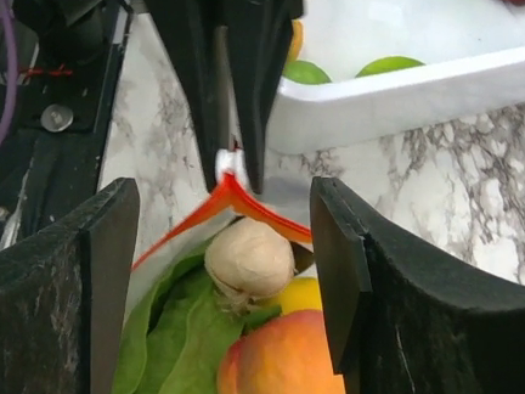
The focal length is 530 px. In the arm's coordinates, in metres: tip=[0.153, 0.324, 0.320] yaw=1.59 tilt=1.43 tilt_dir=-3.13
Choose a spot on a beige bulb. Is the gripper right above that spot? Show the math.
Beige bulb: at (249, 260)
Going straight down, the gripper lands at: (208, 305)
Gap right in the image ≈ 0.016 m
Gap up in the image ≈ 0.008 m
Image right, in the arm's axes = (cos(yaw), sin(yaw)) = (cos(1.59), sin(1.59)) = (-0.019, 1.000)
Image up, in the arm's axes = (-sin(yaw), cos(yaw)) = (-1.000, -0.019)
Move = gap right · image right + gap up · image up = 0.016 · (-0.019, 1.000) + 0.008 · (-1.000, -0.019) = (-0.008, 0.016) m
Goal = tip + move = (0.153, 0.324) + (-0.008, 0.016) = (0.145, 0.340) m
Distance to move = √((-0.008)² + 0.016²) = 0.018 m
Lined up (within 0.02 m)? 0.018 < 0.02, so yes
